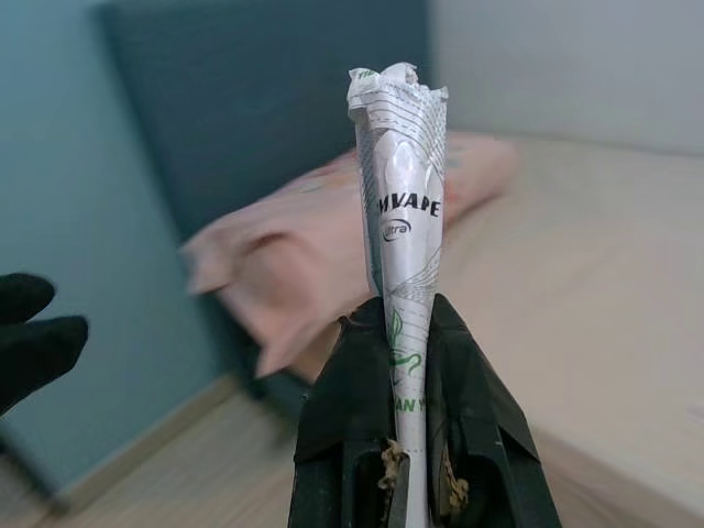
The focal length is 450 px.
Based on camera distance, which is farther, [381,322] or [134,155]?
[134,155]

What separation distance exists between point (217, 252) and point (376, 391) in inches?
28.25

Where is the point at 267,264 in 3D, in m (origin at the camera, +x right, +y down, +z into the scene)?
(-0.125, 0.009, 0.660)

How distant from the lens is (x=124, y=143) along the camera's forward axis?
0.809 meters

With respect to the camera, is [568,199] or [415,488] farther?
[568,199]

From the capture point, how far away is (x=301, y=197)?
2.538 ft

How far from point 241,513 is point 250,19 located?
0.933 m

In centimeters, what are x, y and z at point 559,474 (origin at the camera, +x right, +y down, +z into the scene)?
(21.4, 22.4, 46.2)

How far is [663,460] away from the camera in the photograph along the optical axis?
0.441 metres

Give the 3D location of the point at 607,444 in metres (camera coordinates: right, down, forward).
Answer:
(0.263, 0.193, 0.461)

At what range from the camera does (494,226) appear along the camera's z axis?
0.849 meters

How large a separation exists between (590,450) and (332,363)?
0.492m

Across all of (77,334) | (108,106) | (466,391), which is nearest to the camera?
(466,391)

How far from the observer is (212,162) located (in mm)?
842

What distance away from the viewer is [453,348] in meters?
0.073

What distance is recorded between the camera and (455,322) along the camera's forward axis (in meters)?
0.082

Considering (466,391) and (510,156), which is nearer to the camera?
(466,391)

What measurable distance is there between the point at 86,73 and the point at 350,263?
1.888 ft

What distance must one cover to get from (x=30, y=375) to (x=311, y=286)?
1.440 feet

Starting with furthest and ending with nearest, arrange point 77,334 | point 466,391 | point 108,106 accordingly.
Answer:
point 108,106 > point 77,334 > point 466,391

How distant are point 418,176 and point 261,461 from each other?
0.998 m

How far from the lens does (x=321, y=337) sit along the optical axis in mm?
647

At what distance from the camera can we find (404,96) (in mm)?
100
